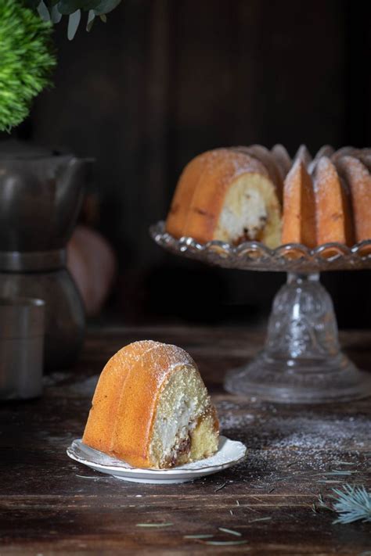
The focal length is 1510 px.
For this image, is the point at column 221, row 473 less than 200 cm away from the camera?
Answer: Yes.
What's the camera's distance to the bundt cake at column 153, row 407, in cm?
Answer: About 122.9 cm.
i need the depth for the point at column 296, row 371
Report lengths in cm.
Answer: About 160.7 cm.
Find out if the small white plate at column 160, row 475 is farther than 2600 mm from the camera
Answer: No.
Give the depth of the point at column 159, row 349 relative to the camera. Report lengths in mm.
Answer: About 1258 mm.
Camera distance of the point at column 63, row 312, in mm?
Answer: About 1634 mm.
